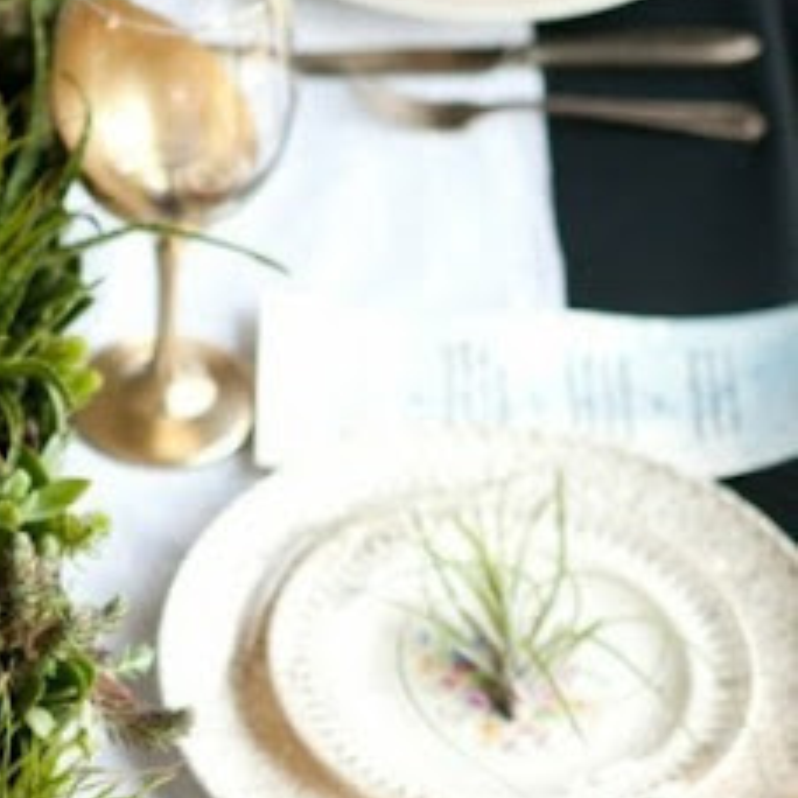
Q1. camera to the silver fork at [572, 110] distance pls
A1. Approximately 1.99 m

Q2. What would the silver fork at [572, 110] measure tip to tip?
A2. Approximately 0.17 m

Q3. Please give distance of the silver fork at [572, 110] from the silver knife at [551, 54].
A3. Approximately 0.03 m

Q4. So how far away from us is the silver knife at [551, 54] in this picture?
A4. Approximately 2.01 m

